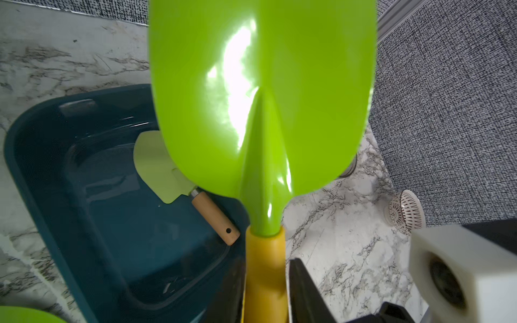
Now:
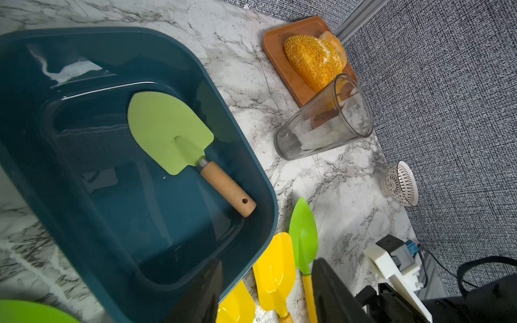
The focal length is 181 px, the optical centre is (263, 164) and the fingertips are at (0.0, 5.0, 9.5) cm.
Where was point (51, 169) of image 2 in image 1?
[66, 199]
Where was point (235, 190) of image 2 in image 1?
[220, 220]
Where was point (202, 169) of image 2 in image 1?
[193, 198]
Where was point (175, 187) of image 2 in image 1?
[168, 215]
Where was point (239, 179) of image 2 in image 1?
[226, 210]
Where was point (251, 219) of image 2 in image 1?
[235, 248]
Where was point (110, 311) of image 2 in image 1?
[89, 322]
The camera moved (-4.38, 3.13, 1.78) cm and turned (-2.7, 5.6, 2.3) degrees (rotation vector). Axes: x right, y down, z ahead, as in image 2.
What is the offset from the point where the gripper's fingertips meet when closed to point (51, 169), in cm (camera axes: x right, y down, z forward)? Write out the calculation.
Match in image 1: (66, 199)
Lens distortion: small
Corrected for the turn = (66, 199) rotated by (2.7, -5.6, -2.3) degrees = (27, 203)
Shift in y = 203 - 169 = 34 px
Pixels from centre = 203 - 164 = 39 px
Depth = (focal length · move down - pixels from centre · move ahead) / shift = (181 · 3.13 - 39 · 1.78) / 34 = (566.53 - 69.42) / 34 = 497.11 / 34 = 14.6 cm
Right of the camera = (x - centre x) · depth / focal length = (51 - 263) · 14.6 / 181 = -17.1 cm
Down from the camera = (y - centre y) · depth / focal length = (169 - 164) · 14.6 / 181 = 0.4 cm
From the fingertips = (right, down, depth) - fingertips = (-17.1, 0.4, 14.6) - (0.0, 5.0, 9.5) = (-17.1, -4.6, 5.1) cm
Would closing now pinch that exact spot? no
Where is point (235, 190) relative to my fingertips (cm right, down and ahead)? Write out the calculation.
Match in image 1: (220, 220)
Lens distortion: small
Corrected for the turn = (220, 220) rotated by (2.7, -5.6, -2.3) degrees = (204, 214)
Shift in x = 204 - 235 = -31 px
Pixels from centre = 204 - 263 = -59 px
Depth = (focal length · move right - pixels from centre · move ahead) / shift = (181 · (-4.38) - (-59) · 1.78) / (-31) = (-792.78 - (-105.02)) / (-31) = -687.76 / (-31) = 22.2 cm
Right of the camera ≈ -3.5 cm
Down from the camera ≈ 3.0 cm
From the fingertips = (right, down, depth) - fingertips = (-3.5, 3.0, 22.2) - (0.0, 5.0, 9.5) = (-3.5, -2.0, 12.7) cm
Would closing now pinch that exact spot? no
